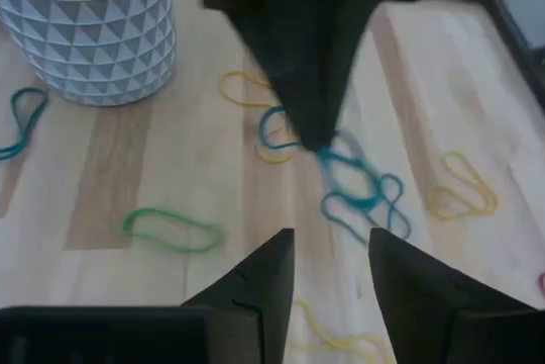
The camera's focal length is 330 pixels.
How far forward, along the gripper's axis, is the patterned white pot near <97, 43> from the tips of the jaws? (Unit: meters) 0.173 m
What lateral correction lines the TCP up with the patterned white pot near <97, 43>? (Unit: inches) 6.6 in to the left
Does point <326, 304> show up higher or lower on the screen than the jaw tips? lower
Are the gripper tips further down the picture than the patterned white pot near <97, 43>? yes
